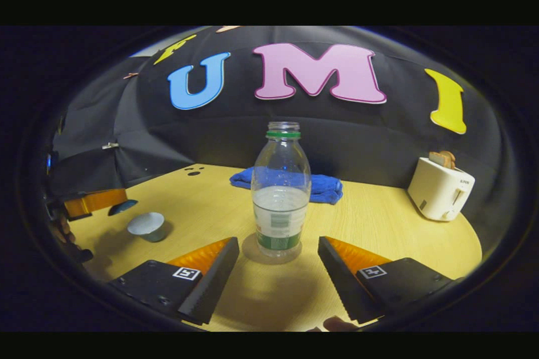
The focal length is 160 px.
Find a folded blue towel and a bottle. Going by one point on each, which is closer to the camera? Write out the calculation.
Folded blue towel: at (324, 186), depth: about 43.7 cm
Bottle: at (281, 193), depth: about 16.8 cm
Compare the depths: 16.8 < 43.7
Closer: bottle
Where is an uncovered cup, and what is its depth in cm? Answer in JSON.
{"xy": [147, 226], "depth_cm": 25.0}
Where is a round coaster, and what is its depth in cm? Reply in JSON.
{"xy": [276, 260], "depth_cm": 22.5}
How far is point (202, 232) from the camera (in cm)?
29.1
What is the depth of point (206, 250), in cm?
11.5
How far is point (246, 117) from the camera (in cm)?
50.4
